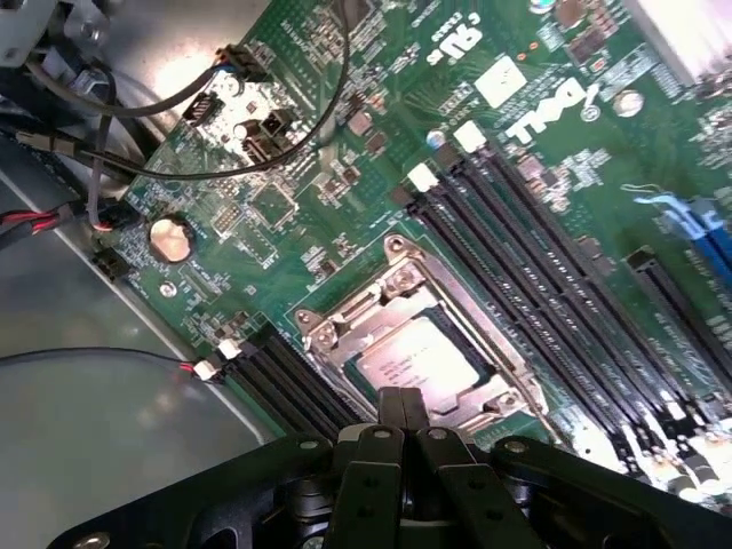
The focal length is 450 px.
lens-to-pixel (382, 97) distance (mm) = 165
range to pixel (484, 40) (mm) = 151
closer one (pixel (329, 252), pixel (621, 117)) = pixel (621, 117)
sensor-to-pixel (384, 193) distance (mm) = 179
